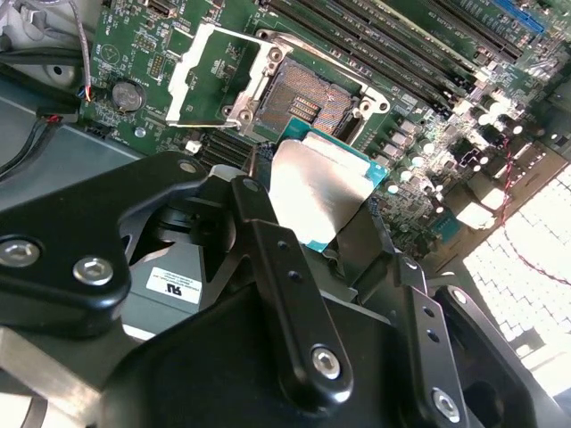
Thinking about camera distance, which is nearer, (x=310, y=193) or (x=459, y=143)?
(x=310, y=193)

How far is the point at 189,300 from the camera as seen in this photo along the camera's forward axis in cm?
19.8

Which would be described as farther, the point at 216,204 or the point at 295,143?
the point at 295,143

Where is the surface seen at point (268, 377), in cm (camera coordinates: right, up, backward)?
(-0.3, -2.9, -6.2)

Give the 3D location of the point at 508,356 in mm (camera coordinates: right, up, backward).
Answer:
(61, -39, -95)

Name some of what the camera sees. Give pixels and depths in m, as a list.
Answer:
- cpu cover [179, 78]: 0.185 m

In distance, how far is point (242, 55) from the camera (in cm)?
23.1

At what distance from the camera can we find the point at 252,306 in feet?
0.244

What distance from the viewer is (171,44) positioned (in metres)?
0.228

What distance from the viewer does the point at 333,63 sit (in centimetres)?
22.9

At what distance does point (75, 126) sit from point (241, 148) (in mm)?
122

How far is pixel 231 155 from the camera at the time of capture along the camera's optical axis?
270mm

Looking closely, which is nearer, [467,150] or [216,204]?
[216,204]

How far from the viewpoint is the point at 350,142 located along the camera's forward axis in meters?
0.254

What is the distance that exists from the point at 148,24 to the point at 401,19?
15.8cm

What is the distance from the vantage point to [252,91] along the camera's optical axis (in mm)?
235

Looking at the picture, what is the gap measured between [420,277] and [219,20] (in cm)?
19.5

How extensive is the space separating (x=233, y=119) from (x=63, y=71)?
0.427ft
